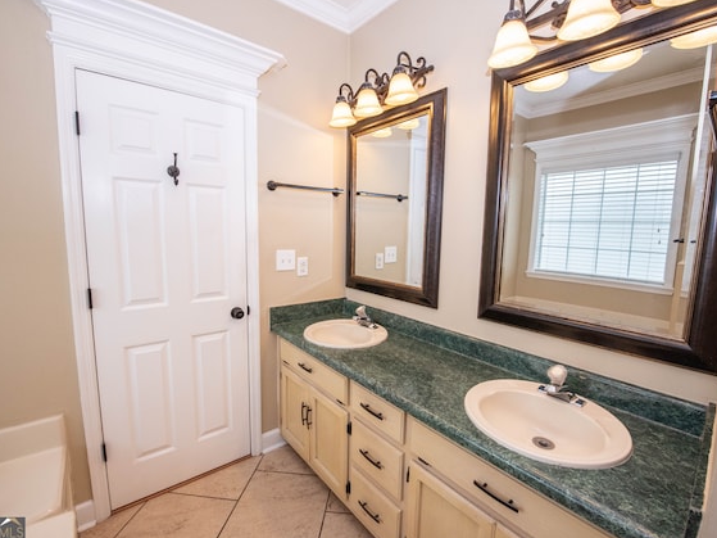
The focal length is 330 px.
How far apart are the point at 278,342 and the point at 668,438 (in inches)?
69.2

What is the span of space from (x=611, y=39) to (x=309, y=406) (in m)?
1.96

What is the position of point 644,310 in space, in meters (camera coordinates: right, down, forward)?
(0.94, 0.13, 1.09)

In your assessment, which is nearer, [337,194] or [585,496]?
[585,496]

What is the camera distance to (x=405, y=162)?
6.11 feet

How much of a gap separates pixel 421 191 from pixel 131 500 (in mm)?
2178

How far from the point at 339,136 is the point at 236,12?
2.72 feet

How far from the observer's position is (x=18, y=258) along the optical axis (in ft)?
4.28

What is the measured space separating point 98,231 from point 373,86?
1.58 m

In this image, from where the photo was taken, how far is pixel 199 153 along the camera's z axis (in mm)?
1666

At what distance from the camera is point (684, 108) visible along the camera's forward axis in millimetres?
1002

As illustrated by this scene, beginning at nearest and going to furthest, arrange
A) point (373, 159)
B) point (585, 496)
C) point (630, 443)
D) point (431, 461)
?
point (585, 496) < point (630, 443) < point (431, 461) < point (373, 159)

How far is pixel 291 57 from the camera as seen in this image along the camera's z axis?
6.31 ft

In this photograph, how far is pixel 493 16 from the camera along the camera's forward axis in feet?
4.58

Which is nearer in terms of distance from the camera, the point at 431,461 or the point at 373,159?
the point at 431,461

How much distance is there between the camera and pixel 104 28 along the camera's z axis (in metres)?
1.37

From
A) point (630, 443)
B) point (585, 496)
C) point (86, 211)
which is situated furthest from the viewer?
point (86, 211)

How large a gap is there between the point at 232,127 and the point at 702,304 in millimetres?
2037

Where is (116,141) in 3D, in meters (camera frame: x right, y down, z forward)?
(-1.08, -0.57, 1.45)

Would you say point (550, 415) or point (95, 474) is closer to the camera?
point (550, 415)

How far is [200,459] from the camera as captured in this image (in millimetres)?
1836

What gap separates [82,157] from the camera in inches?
54.5

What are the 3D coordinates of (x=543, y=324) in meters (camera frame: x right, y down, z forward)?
(0.72, 0.22, 1.29)
